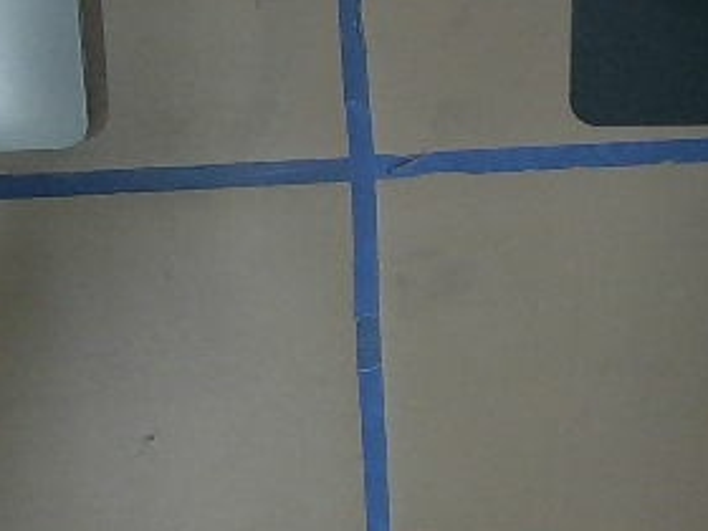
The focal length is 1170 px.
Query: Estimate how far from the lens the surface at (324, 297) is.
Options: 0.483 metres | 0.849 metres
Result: 0.483 metres
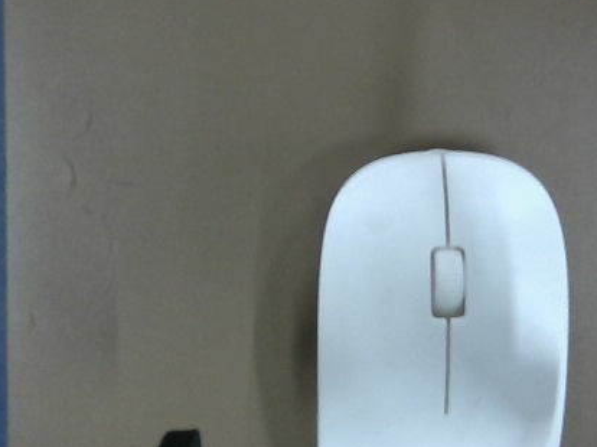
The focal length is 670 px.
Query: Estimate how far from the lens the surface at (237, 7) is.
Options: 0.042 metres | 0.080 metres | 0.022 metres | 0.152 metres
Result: 0.152 metres
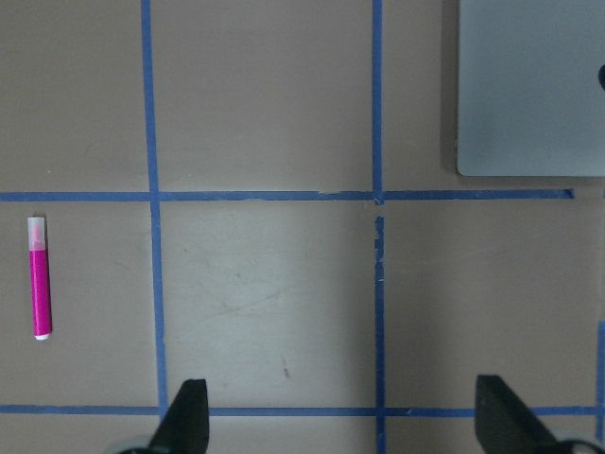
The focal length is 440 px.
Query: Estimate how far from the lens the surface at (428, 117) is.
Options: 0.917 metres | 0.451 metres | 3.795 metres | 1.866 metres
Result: 0.451 metres
